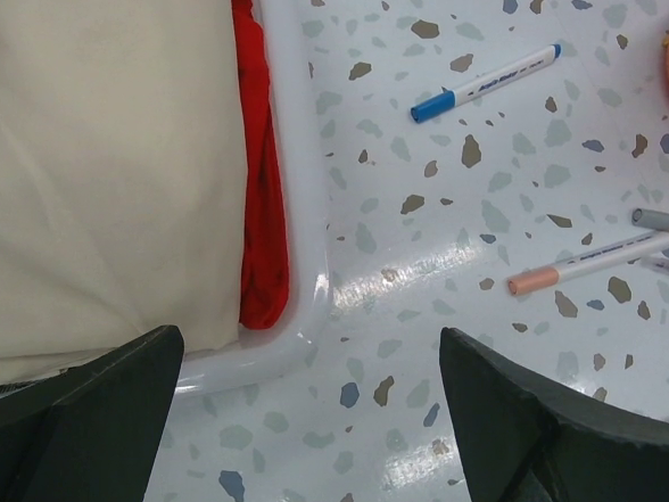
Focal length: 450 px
How far off is the basket at pixel <304, 271> from whoever took this picture?
=> Roughly 19.1 centimetres
How far would I have to move to get from the basket at pixel <304, 271> to the spot at pixel <21, 107> in a straight line?
=> Roughly 12.2 centimetres
Checking: how far is the spot at pixel <350, 85> from my camera right now?
=> Roughly 32.5 centimetres
